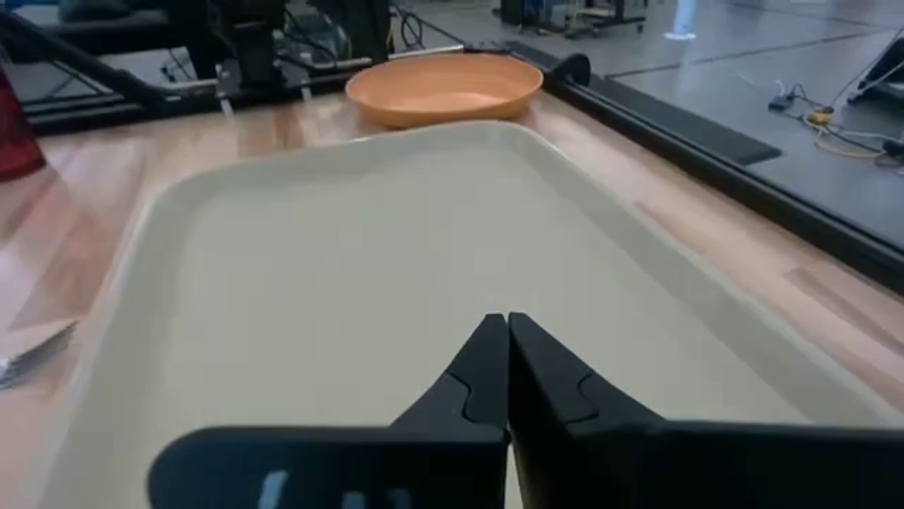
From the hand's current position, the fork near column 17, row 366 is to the left.
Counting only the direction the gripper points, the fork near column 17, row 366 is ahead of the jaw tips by 140 mm.
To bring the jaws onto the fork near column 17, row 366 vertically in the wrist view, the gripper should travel 104 mm down.
